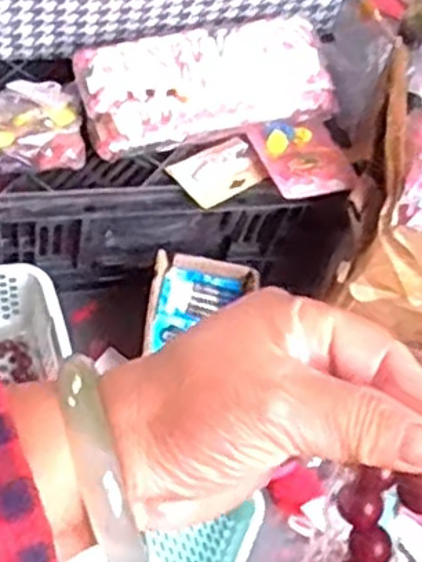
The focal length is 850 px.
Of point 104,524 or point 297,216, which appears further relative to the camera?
point 297,216

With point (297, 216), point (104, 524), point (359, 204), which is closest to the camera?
point (104, 524)

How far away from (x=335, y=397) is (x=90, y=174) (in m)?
0.558

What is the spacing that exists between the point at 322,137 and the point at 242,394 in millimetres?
602

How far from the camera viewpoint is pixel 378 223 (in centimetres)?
73.5

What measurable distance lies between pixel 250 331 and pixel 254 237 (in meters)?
0.596

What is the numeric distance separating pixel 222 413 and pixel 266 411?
0.013 metres

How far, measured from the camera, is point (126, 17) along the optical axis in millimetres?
773

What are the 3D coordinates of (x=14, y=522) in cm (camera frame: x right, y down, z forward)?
(-5.9, 7.2, 25.5)

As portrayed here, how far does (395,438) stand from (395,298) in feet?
1.713

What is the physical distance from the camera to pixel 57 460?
26.8 cm

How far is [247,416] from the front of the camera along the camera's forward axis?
0.855 ft

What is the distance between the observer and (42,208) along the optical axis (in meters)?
0.760

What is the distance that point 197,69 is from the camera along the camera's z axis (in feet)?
2.493

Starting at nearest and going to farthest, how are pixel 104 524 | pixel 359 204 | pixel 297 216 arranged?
pixel 104 524 → pixel 359 204 → pixel 297 216

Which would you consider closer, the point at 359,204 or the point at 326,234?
the point at 359,204

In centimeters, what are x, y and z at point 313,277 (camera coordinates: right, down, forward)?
(10.6, -0.4, 89.7)

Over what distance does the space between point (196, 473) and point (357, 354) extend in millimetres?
65

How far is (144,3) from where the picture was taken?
76.0cm

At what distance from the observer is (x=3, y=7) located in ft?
2.415

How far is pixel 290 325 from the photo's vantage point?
0.283 m

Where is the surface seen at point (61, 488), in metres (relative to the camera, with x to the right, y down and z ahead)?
(-0.047, 0.065, 0.268)
